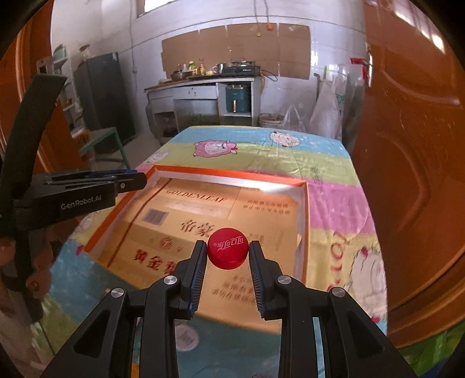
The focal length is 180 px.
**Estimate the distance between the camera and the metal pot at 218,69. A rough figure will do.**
Around 162 centimetres.

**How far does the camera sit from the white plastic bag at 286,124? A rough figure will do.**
Around 112 centimetres.

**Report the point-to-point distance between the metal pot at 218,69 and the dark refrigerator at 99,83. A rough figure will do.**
Around 161 centimetres.

